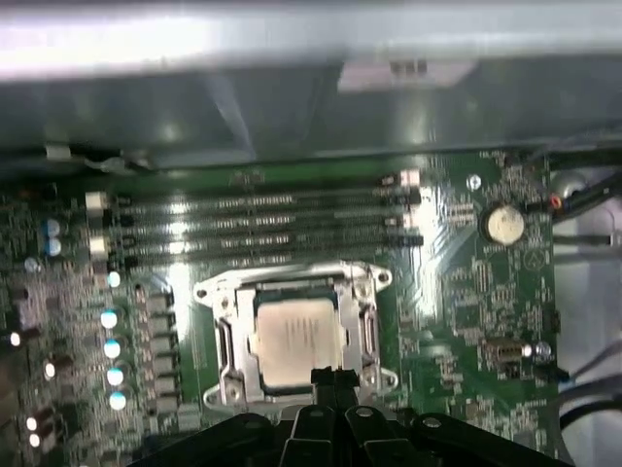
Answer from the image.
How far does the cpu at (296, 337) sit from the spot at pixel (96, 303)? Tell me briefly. That's roughly 10.5 cm.
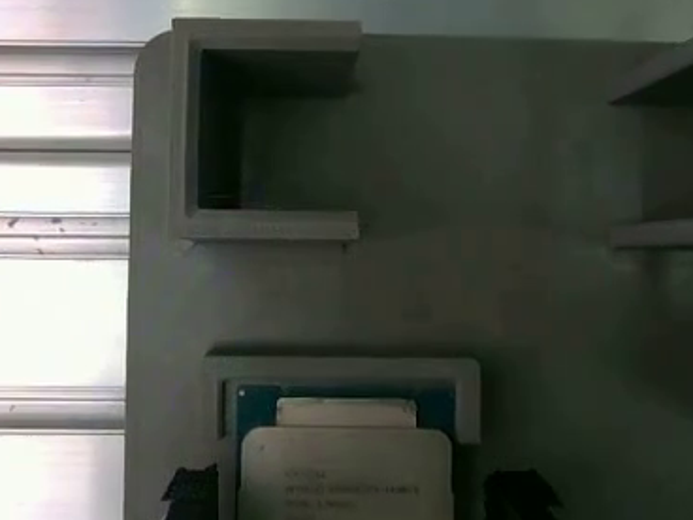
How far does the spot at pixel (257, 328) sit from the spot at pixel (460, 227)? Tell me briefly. That's roughly 5.0 cm.
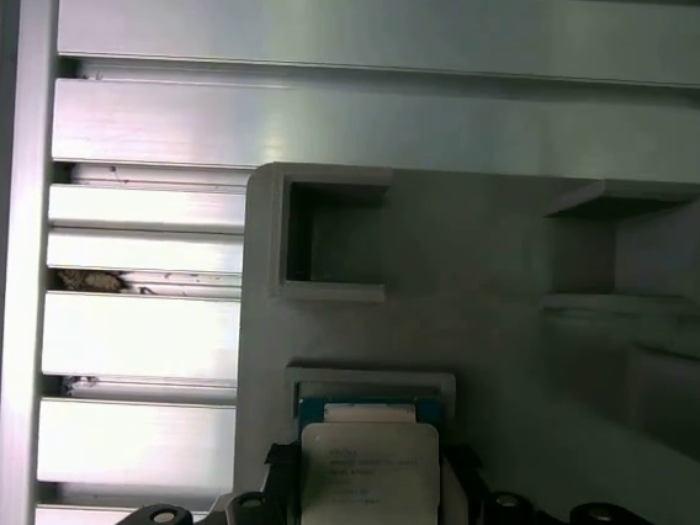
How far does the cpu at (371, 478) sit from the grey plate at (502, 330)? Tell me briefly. That's roughly 7.0 cm.
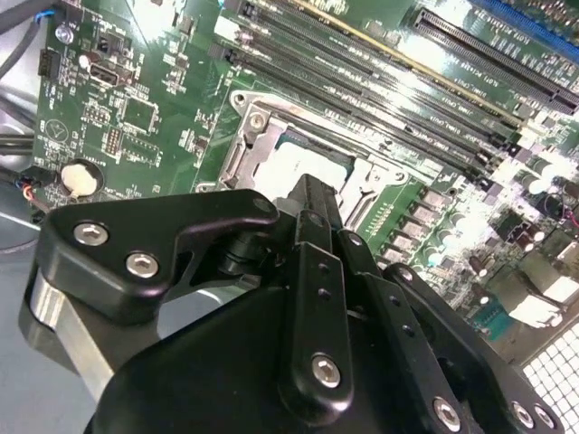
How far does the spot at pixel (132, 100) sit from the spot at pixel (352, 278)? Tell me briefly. That's roughly 15.1 cm.
